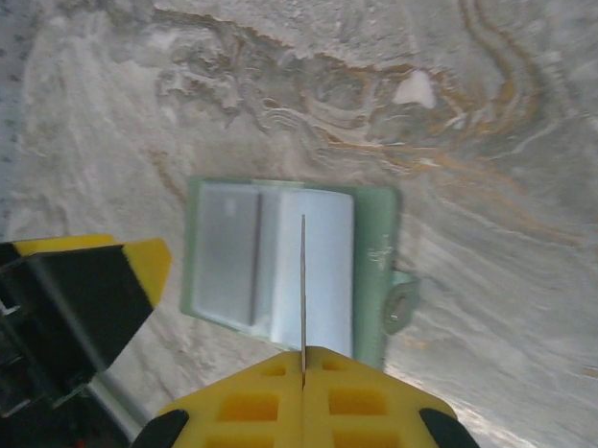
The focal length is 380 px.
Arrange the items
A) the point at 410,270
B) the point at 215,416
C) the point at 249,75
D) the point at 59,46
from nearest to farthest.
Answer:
the point at 215,416, the point at 410,270, the point at 249,75, the point at 59,46

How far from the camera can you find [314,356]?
0.282 feet

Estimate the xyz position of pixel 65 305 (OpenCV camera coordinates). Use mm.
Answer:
(-99, 35, 158)

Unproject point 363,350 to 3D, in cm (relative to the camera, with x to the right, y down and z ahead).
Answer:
(3.5, 6.9, 20.4)

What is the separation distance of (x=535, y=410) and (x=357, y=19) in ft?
0.689

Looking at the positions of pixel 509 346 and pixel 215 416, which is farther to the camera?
pixel 509 346

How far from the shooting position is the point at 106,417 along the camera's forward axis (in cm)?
35.7

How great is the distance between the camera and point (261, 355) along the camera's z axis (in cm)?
24.8

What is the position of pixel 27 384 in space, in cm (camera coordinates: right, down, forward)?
(-12.1, 7.2, 16.5)

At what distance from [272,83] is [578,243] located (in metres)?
0.187

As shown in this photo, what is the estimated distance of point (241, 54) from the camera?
25.7 cm

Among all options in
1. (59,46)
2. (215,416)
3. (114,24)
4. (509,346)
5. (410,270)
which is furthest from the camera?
(59,46)

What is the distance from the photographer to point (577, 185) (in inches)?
5.89

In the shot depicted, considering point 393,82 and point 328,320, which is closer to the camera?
point 393,82

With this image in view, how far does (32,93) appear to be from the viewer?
46.9 cm

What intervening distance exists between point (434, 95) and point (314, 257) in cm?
10.8

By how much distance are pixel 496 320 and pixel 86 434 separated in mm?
407

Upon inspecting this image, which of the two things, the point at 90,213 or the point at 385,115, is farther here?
the point at 90,213

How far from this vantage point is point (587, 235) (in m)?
0.148

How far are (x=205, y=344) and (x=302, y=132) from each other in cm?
17.1

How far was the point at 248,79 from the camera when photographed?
0.254 meters

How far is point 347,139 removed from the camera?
0.210m

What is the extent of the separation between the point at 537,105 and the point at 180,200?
241 millimetres
